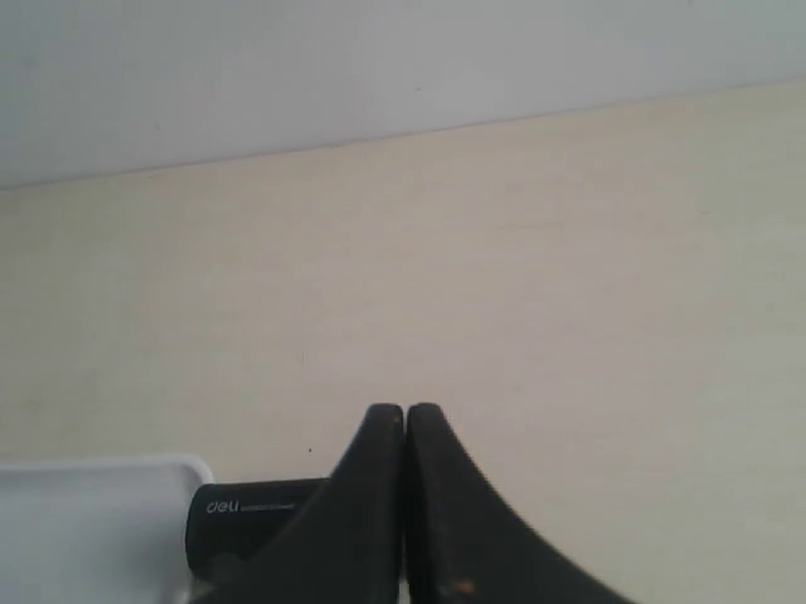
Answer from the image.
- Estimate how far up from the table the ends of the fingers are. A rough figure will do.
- 0.20 meters
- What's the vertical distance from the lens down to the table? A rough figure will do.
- 0.31 meters
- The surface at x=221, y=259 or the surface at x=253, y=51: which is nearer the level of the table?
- The surface at x=221, y=259
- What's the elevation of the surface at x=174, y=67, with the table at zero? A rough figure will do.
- 0.10 meters
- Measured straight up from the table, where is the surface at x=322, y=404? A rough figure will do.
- 0.00 meters
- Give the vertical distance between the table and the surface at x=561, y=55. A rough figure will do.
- 0.06 meters
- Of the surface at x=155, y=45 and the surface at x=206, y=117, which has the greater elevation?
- The surface at x=155, y=45
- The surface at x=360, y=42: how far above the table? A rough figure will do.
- 0.10 meters
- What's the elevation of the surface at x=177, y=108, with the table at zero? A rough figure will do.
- 0.06 meters
